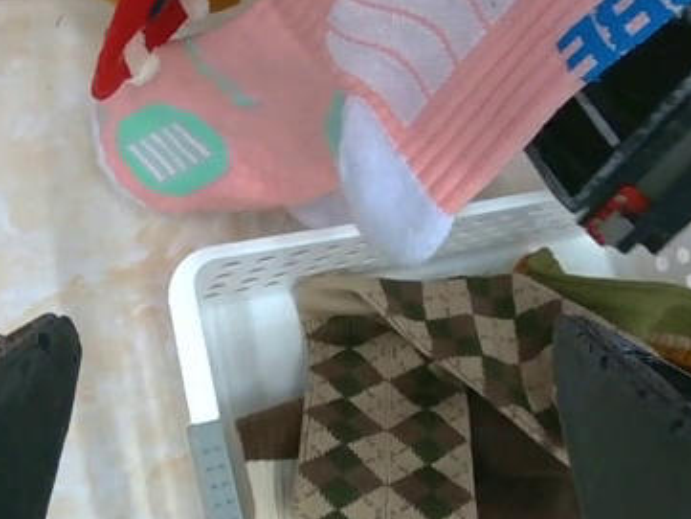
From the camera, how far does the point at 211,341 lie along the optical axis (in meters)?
0.390

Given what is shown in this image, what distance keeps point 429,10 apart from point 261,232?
24.2 cm

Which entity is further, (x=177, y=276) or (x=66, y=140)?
(x=66, y=140)

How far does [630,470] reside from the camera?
11.5 centimetres

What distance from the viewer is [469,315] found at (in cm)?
39.1

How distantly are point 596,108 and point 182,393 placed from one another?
0.234 m

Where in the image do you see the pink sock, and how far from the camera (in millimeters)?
[485, 20], 179 millimeters

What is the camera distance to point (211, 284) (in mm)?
353

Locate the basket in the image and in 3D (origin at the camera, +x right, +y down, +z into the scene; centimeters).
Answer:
(201,364), at (-5.4, 3.9, 30.6)

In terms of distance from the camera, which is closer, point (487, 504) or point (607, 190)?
point (607, 190)

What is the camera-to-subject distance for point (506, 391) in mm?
368

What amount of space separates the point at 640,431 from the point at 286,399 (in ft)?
0.969

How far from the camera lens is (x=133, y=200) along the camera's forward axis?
0.399 meters

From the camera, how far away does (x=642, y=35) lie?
15.7cm

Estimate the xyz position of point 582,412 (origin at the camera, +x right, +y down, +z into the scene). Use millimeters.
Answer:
(37, 24, 134)

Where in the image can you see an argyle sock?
(408, 439)

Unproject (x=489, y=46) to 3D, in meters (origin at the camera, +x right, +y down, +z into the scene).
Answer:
(0.031, -0.047, 0.181)

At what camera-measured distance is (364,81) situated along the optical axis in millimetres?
214

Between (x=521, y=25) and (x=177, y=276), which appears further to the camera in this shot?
(x=177, y=276)

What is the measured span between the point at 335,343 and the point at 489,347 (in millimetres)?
72
